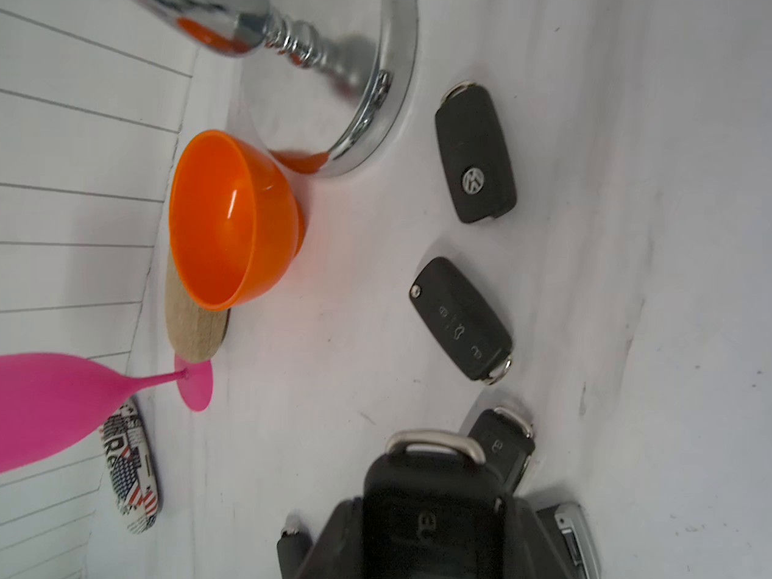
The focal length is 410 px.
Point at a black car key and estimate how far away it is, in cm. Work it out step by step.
Position in the image: (471, 144)
Opposite edges: (457, 86), (489, 216)
Apparent size = √((489 - 457)² + (216 - 86)²) = 134 px
Actual size ≈ 6.8 cm
Depth = focal length · actual size / apparent size = 410 · 6.8 / 134 = 20.8 cm
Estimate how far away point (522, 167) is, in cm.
21.2
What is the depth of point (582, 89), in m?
0.193
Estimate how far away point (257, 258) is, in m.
0.254
